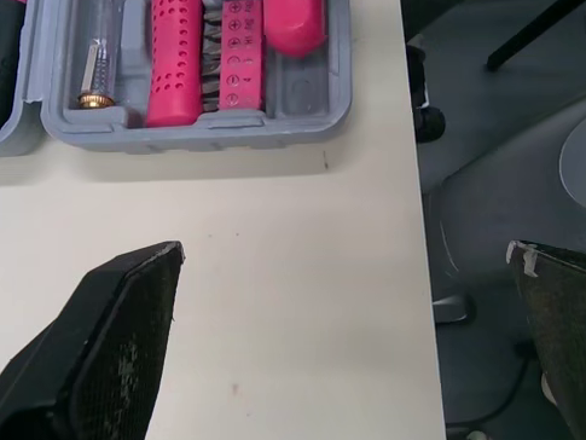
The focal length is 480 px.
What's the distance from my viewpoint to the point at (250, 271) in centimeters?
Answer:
18.0 centimeters
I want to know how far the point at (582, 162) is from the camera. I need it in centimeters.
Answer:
24.0 centimeters
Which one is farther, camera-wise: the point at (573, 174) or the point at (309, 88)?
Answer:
the point at (573, 174)
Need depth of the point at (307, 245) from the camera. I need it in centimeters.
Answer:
18.0 centimeters
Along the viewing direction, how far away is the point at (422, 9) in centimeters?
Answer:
40.6 centimeters
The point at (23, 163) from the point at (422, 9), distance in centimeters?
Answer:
34.5 centimeters
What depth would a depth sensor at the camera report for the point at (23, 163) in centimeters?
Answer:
19.8 centimeters
